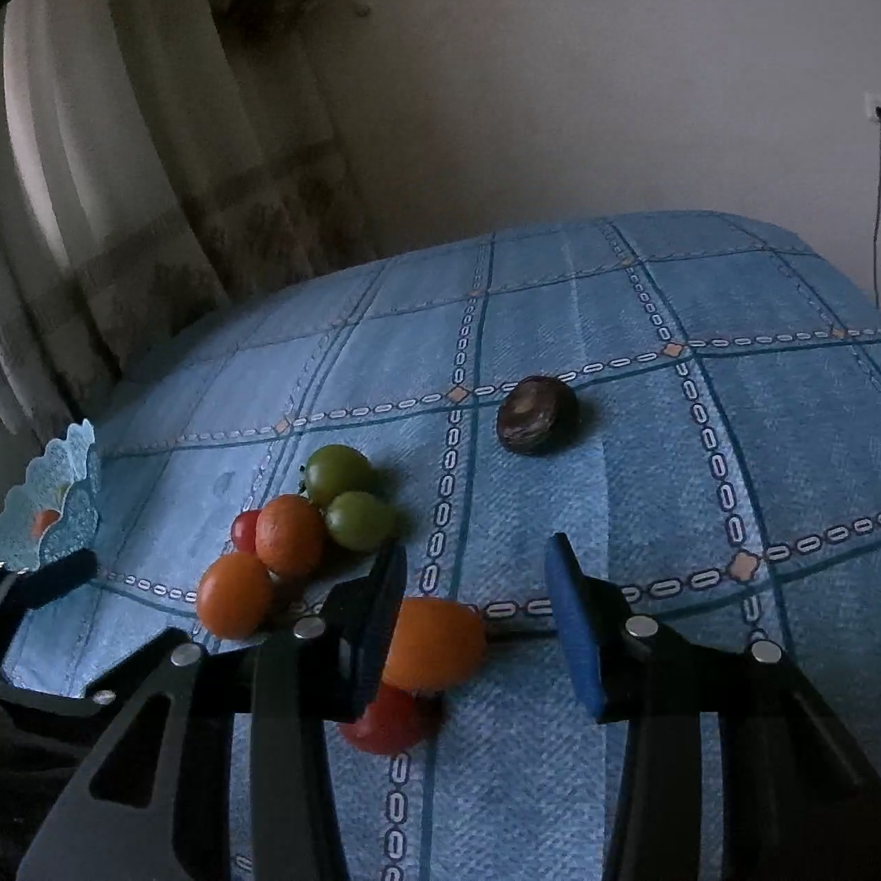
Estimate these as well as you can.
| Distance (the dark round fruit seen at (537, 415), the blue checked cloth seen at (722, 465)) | 8.8 cm |
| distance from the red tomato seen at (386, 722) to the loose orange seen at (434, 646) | 3.3 cm |
